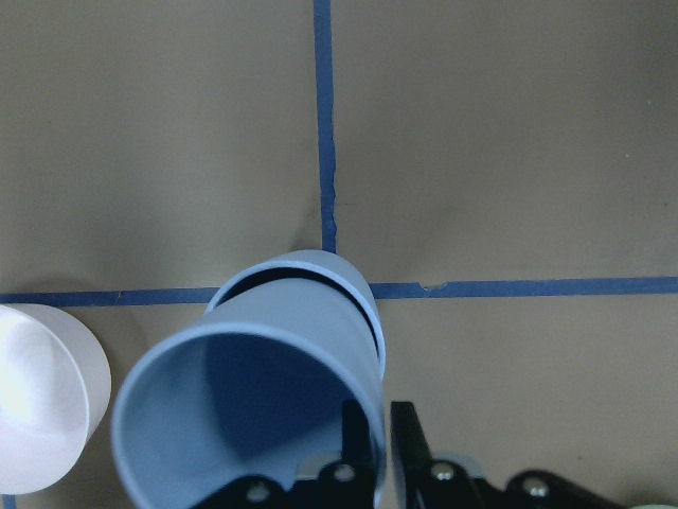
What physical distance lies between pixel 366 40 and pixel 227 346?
18.8cm

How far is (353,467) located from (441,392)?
20.2 cm

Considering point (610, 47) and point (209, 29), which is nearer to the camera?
point (610, 47)

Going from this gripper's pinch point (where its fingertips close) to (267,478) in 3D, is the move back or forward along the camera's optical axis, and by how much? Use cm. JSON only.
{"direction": "back", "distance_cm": 4.9}

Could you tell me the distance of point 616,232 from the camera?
11.18 inches

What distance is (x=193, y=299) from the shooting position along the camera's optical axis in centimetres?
31.4

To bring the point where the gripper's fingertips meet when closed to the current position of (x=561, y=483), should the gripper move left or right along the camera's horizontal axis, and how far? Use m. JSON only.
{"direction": "right", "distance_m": 0.036}

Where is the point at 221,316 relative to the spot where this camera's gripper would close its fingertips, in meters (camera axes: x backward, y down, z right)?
(-0.008, -0.036, -0.052)

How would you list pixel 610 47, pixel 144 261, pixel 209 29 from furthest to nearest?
pixel 144 261 → pixel 209 29 → pixel 610 47

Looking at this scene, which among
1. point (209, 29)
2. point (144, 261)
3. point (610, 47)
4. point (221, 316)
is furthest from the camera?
point (144, 261)

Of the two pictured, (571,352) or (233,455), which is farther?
(571,352)

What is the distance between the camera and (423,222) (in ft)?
0.965

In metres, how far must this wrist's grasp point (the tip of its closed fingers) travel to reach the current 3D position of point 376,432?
0.019

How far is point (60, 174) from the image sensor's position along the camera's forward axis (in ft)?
1.028

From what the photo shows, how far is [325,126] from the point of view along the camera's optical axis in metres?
0.293

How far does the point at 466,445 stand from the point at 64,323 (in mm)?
256

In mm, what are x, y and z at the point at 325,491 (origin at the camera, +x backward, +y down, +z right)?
(-107, 52, -3)

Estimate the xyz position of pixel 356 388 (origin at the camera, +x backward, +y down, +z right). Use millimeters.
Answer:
(-151, 41, 5)

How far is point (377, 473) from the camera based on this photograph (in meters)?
0.135

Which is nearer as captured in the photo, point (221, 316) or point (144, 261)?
point (221, 316)

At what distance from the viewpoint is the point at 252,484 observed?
4.19 inches

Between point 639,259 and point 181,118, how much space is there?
0.931 feet

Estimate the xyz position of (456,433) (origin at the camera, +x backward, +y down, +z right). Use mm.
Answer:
(-308, 111, 72)

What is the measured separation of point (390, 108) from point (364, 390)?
18.7cm

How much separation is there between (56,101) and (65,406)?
0.654ft

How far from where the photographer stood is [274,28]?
289 millimetres

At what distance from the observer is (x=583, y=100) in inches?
10.91
